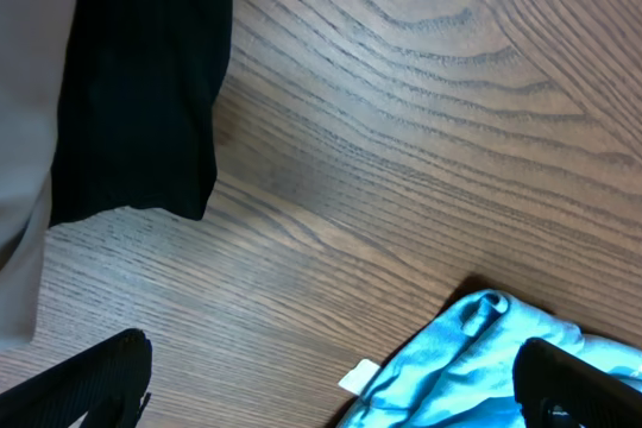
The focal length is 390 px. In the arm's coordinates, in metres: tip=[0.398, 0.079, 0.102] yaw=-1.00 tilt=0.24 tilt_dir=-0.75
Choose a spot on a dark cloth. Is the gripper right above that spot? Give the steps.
Dark cloth: pixel (138, 107)
Going straight down, the gripper lands at: (283, 198)
Gap right in the picture ≈ -0.045 m
Gap up in the picture ≈ 0.054 m
Picture right, in the arm's axes = (cos(yaw), sin(yaw)) = (cos(-1.00), sin(-1.00)) = (0.540, -0.841)
Picture up, in the arm's axes = (-sin(yaw), cos(yaw)) = (0.841, 0.540)
Move = gap right × picture right + gap up × picture up = -0.045 × (0.540, -0.841) + 0.054 × (0.841, 0.540) = (0.021, 0.067) m
Target = tip + move = (0.398, 0.079) + (0.021, 0.067) = (0.419, 0.146) m
Distance to move = √(0.021² + 0.067²) = 0.070 m
Lined up (within 0.02 m)? 0.070 ≥ 0.02, so no
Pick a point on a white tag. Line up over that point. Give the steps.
White tag: pixel (358, 377)
Going straight down, the gripper lands at: (283, 198)
Gap right in the picture ≈ 0.044 m
Gap up in the picture ≈ -0.130 m
Picture right, in the arm's axes = (cos(yaw), sin(yaw)) = (cos(-1.00), sin(-1.00)) = (0.540, -0.841)
Picture up, in the arm's axes = (-sin(yaw), cos(yaw)) = (0.841, 0.540)
Move = gap right × picture right + gap up × picture up = 0.044 × (0.540, -0.841) + (-0.130) × (0.841, 0.540) = (-0.086, -0.107) m
Target = tip + move = (0.398, 0.079) + (-0.086, -0.107) = (0.312, -0.028) m
Distance to move = √((-0.086)² + (-0.107)²) = 0.137 m
Lined up to begin with (within 0.02 m)? 0.137 ≥ 0.02, so no
